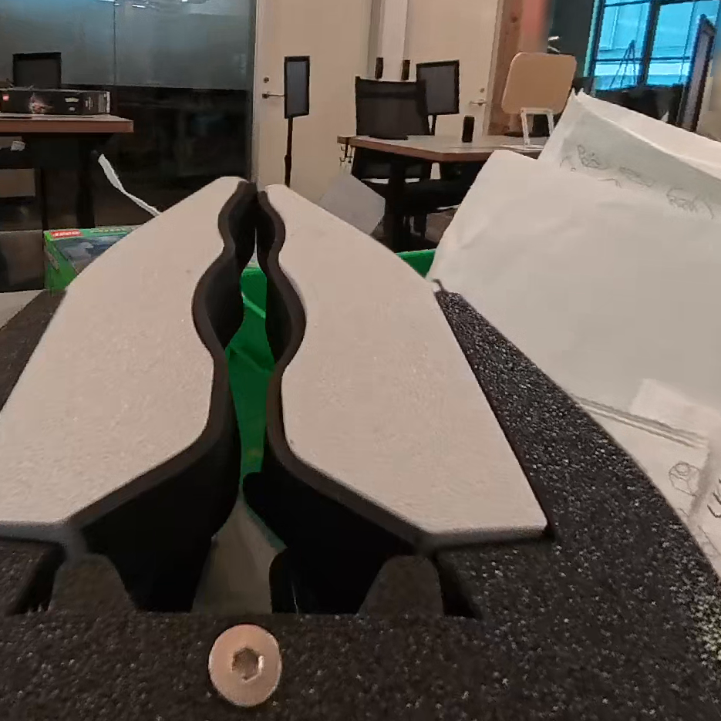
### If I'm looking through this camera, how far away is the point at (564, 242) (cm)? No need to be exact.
32 cm from the camera.

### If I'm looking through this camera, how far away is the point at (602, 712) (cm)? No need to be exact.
6 cm from the camera.

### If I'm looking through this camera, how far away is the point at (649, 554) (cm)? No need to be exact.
7 cm from the camera.

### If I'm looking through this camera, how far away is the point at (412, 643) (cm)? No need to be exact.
6 cm from the camera.

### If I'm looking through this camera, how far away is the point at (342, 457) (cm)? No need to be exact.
7 cm from the camera.

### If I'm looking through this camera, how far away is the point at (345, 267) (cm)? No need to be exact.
10 cm from the camera.

